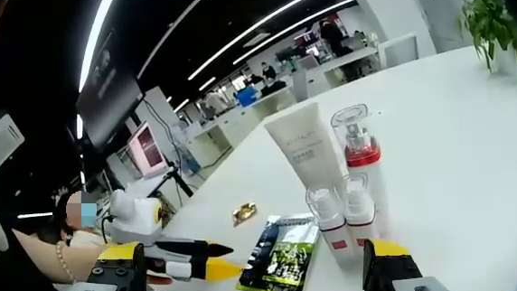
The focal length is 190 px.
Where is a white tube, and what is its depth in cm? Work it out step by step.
Pixel: (297, 132)
Opposite edges: (288, 160), (330, 141)
Size in the image = √((330 - 288)² + (160 - 141)²) = 46 px
Actual size ≈ 5.0 cm
Depth = focal length · actual size / size in the image = 190 · 5.0 / 46 = 20.7 cm
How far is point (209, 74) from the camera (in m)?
5.121
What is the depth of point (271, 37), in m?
4.694
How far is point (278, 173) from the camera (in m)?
0.519
